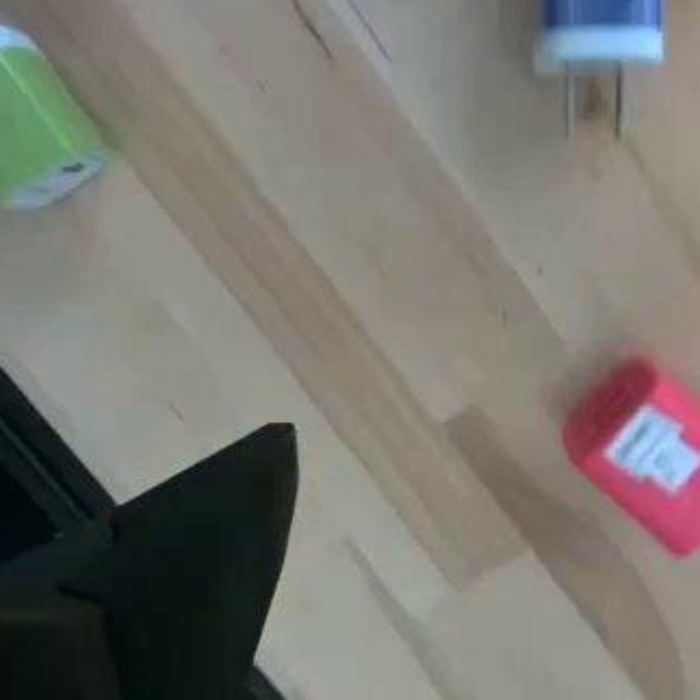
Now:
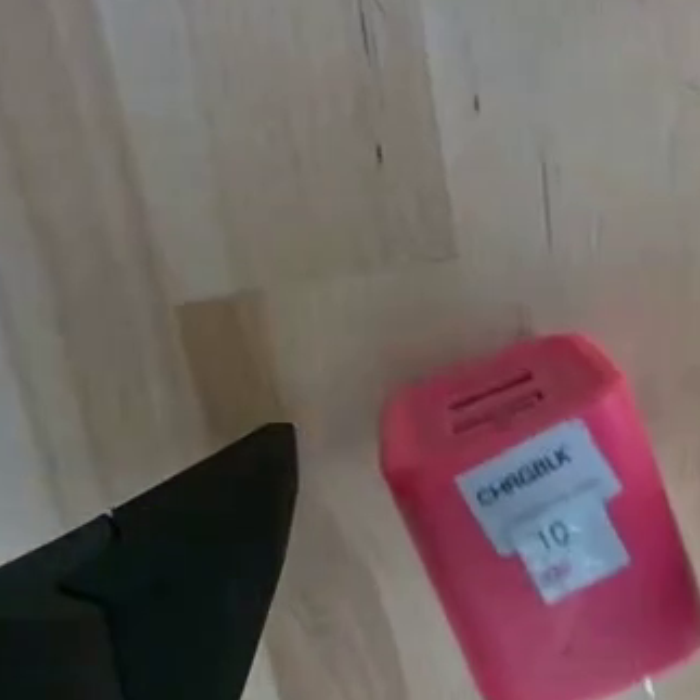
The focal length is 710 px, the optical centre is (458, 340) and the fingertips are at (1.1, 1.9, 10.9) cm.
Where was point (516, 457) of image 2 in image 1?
[627, 432]
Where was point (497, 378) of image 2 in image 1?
[607, 396]
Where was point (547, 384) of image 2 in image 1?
[631, 391]
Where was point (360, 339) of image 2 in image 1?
[534, 402]
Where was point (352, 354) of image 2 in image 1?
[533, 412]
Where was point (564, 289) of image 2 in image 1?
[626, 331]
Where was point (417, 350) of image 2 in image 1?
[564, 395]
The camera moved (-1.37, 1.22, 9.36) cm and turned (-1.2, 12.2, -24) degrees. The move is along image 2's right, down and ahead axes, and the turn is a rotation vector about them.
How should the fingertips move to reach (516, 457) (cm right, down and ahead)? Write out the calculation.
Match in image 1: (627, 432)
Lens distortion: small
Corrected for the turn = (627, 432) rotated by (1.2, -12.2, 24) degrees = (429, 444)
Shift in x = 429 − 516 = -87 px
Pixels from centre = 429 − 458 = -29 px
Depth = (focal length × move right − pixels from centre × move ahead) / shift = (710 × (-1.37) − (-29) × 9.36) / (-87) = (-972.7 − (-271.44)) / (-87) = -701.26 / (-87) = 8.1 cm
Right of the camera = (x − centre x) × depth / focal length = (516 − 458) × 8.1 / 710 = 0.7 cm
Down from the camera = (y − centre y) × depth / focal length = (457 − 340) × 8.1 / 710 = 1.3 cm
Offset = (right, down, depth) − fingertips = (0.7, 1.3, 8.1) − (1.1, 1.9, 10.9) = (-0.4, -0.6, -2.8) cm
Between the fingers? maybe
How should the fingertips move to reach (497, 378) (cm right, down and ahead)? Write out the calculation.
Match in image 1: (607, 396)
Lens distortion: small
Corrected for the turn = (607, 396) rotated by (1.2, -12.2, 24) degrees = (426, 404)
Shift in x = 426 − 497 = -71 px
Pixels from centre = 426 − 458 = -32 px
Depth = (focal length × move right − pixels from centre × move ahead) / shift = (710 × (-1.37) − (-32) × 9.36) / (-71) = (-972.7 − (-299.52)) / (-71) = -673.18 / (-71) = 9.5 cm
Right of the camera = (x − centre x) × depth / focal length = (497 − 458) × 9.5 / 710 = 0.5 cm
Down from the camera = (y − centre y) × depth / focal length = (378 − 340) × 9.5 / 710 = 0.5 cm
Offset = (right, down, depth) − fingertips = (0.5, 0.5, 9.5) − (1.1, 1.9, 10.9) = (-0.6, -1.4, -1.4) cm
Between the fingers? maybe
